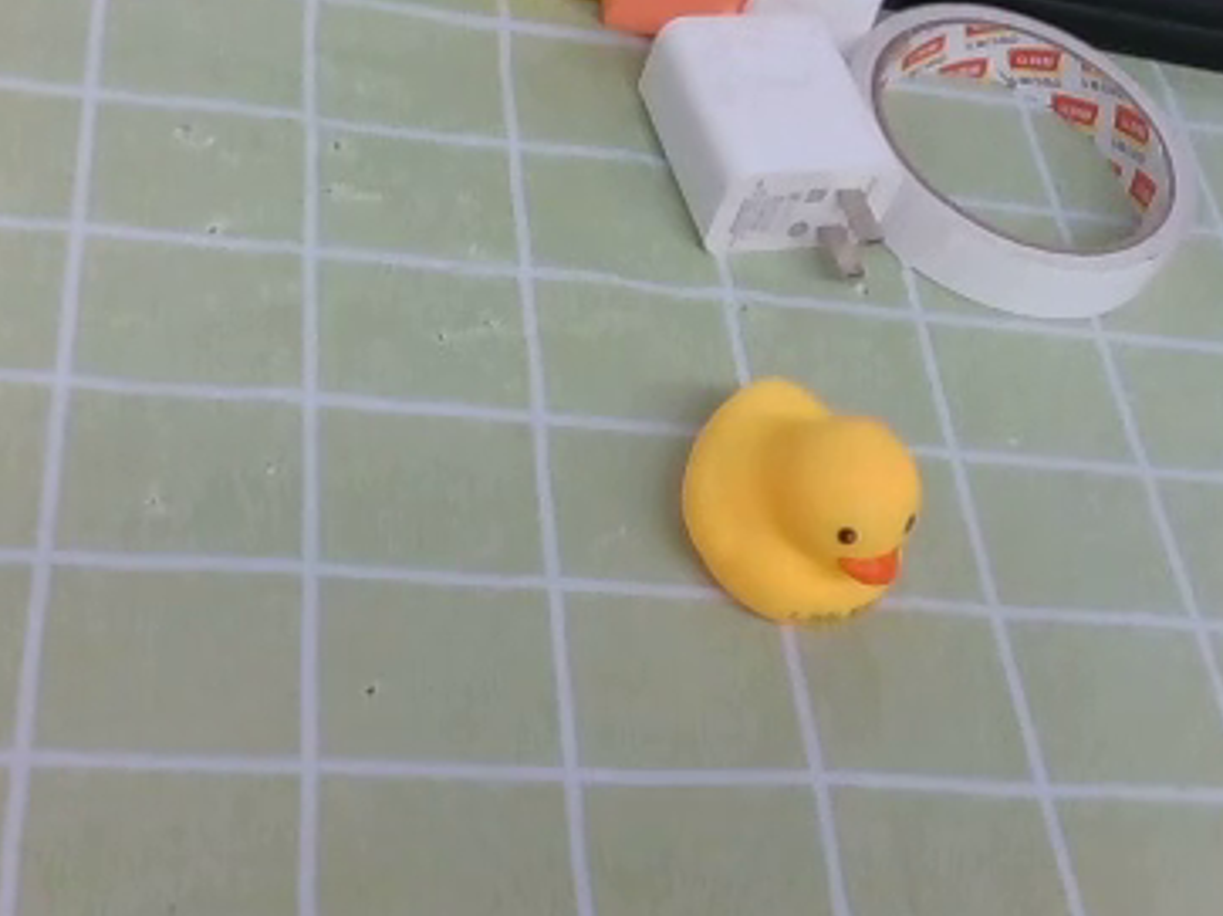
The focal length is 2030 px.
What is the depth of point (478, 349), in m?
0.43
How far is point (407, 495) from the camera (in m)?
0.40
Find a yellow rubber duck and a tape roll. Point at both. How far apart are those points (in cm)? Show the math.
Yellow rubber duck: pixel (795, 495), depth ≈ 39.5 cm
Tape roll: pixel (947, 38), depth ≈ 53.7 cm
Gap in the image plane ≈ 11.2 cm
Depth gap = 53.7 − 39.5 = 14.2 cm
Total distance = √(gap in the image plane² + depth gap²) = √(11.2² + 14.2²) = 18.1 cm
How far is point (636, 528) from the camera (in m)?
0.41
